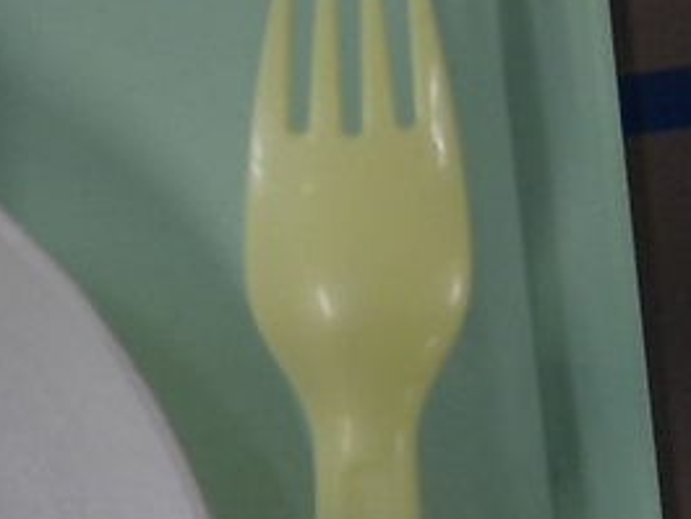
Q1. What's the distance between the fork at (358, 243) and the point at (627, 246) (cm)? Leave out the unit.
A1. 5.7

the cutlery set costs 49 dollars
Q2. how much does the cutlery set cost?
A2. 49 dollars

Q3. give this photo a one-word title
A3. fork

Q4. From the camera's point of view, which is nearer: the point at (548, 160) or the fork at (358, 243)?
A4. fork at (358, 243)

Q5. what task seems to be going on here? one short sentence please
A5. it looks like a table setting is being arranged or cleared.

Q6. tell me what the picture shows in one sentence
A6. a pale yellow plastic fork lies on a green surface, with the edge of a round white object at the lower left and a dark brown area with a blue stripe on the right.

